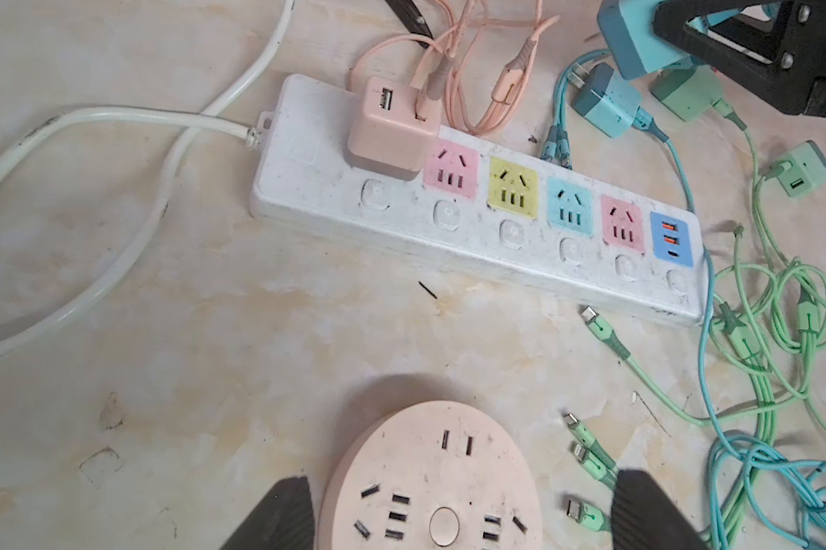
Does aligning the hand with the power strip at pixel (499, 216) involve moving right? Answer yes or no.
Yes
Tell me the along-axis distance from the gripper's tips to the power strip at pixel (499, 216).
21.4 cm
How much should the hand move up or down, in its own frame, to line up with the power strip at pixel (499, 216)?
Down by 5.3 cm
